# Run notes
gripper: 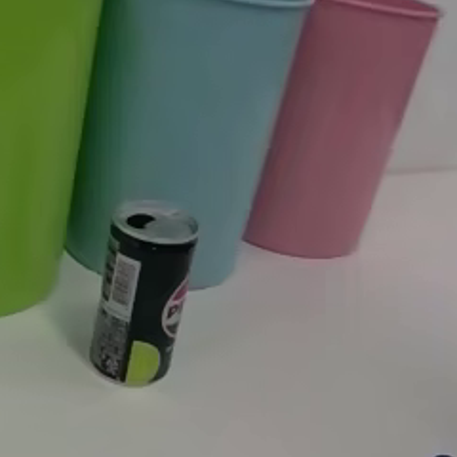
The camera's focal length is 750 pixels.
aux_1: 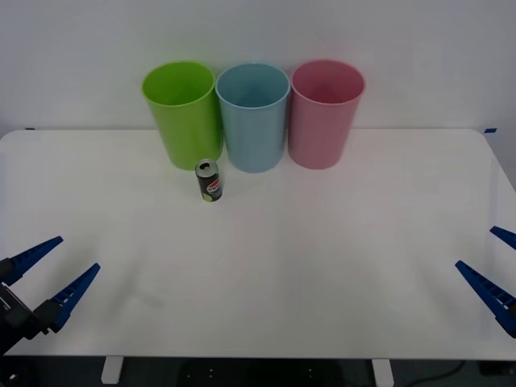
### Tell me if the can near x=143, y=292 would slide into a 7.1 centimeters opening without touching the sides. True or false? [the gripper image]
True

